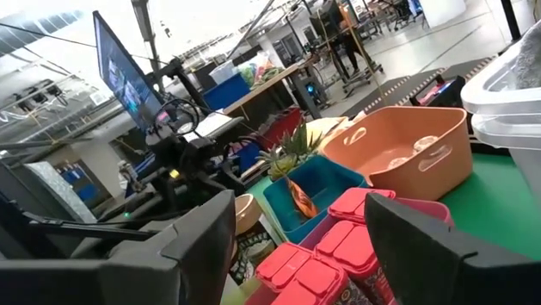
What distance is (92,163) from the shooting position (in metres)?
4.877

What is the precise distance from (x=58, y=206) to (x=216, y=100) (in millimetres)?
2432

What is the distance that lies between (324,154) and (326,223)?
0.187 m

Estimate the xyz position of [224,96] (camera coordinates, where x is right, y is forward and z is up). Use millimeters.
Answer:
(-463, 2861, 575)

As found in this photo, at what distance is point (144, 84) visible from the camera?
3.347ft

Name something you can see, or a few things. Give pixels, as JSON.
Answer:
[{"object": "magenta tray", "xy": [437, 210]}]

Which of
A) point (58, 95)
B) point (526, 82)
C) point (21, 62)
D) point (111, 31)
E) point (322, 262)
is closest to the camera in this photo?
point (526, 82)

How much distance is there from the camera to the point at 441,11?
4820 mm

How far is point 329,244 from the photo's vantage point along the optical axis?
0.249 metres

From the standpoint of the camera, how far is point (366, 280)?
8.21 inches

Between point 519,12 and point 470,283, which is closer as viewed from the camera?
point 470,283

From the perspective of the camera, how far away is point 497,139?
0.154m

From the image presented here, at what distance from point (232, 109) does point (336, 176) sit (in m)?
2.380

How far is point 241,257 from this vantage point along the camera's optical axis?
0.322 meters

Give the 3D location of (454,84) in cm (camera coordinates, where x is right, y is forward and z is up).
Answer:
(136.1, 202.0, 50.0)

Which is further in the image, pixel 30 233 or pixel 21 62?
pixel 21 62

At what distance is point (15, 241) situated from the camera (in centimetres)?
62.0

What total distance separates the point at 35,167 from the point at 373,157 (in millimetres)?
4218
